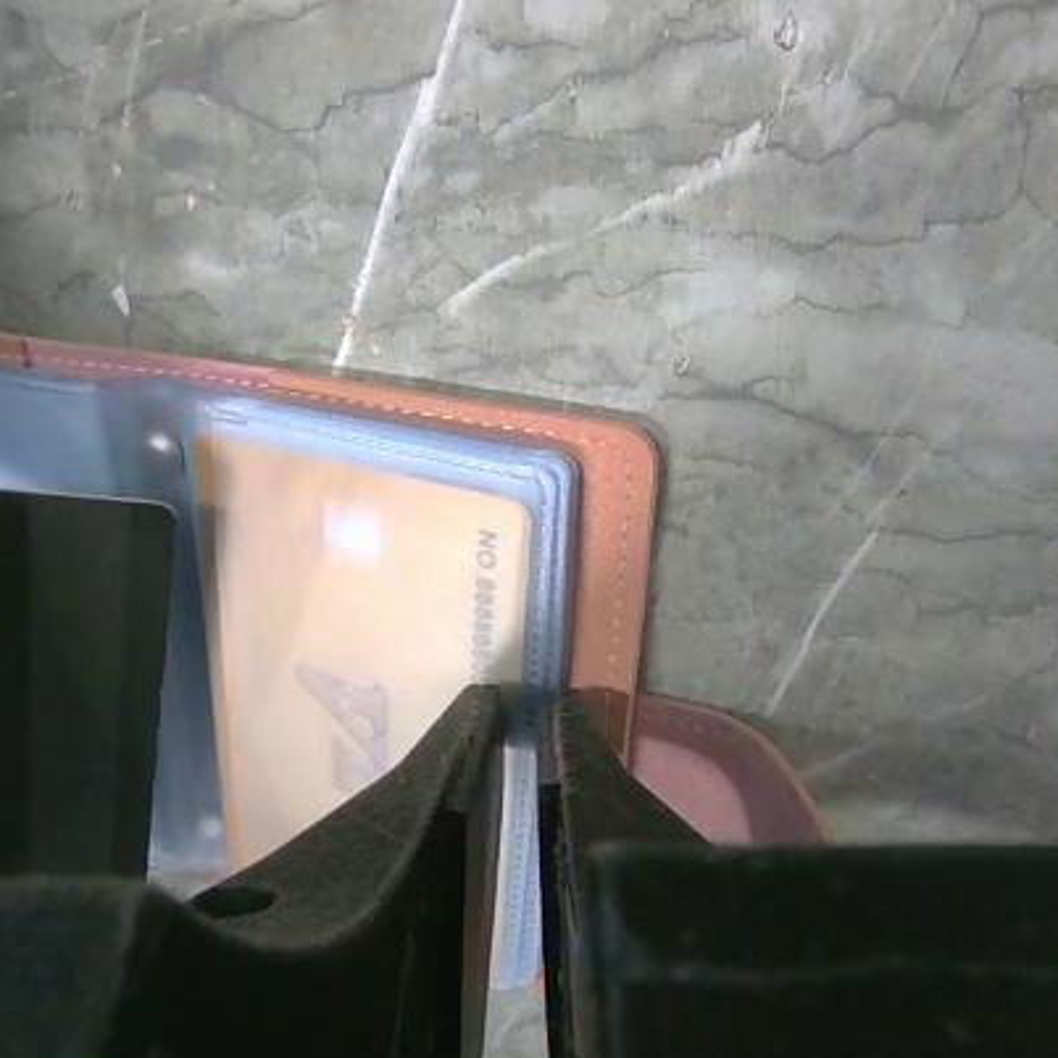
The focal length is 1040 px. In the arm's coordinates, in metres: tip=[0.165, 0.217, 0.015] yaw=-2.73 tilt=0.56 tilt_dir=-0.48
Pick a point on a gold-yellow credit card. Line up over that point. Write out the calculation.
Gold-yellow credit card: pixel (364, 588)
Going straight down, the gripper lands at: (560, 672)
Gap right in the image ≈ -0.028 m
Gap up in the image ≈ 0.012 m
Image right, in the arm's axes = (cos(yaw), sin(yaw)) = (cos(-2.73), sin(-2.73)) = (-0.916, -0.400)
Image up, in the arm's axes = (-sin(yaw), cos(yaw)) = (0.400, -0.916)
Move = gap right · image right + gap up · image up = -0.028 · (-0.916, -0.400) + 0.012 · (0.400, -0.916) = (0.030, 0.000) m
New position = tip + move = (0.165, 0.217) + (0.030, 0.000) = (0.195, 0.217) m
Length of the move = √(0.030² + 0.000²) = 0.030 m
Lined up before the move (within 0.02 m)? 0.030 ≥ 0.02, so no
